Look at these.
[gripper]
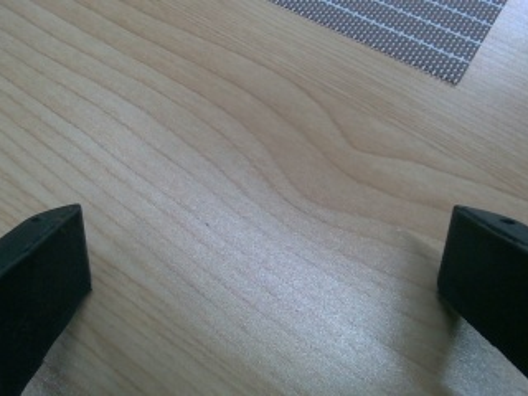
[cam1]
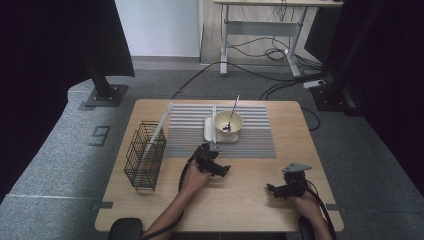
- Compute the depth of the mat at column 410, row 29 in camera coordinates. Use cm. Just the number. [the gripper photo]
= 14.5
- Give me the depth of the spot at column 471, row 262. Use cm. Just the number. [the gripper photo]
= 8.0
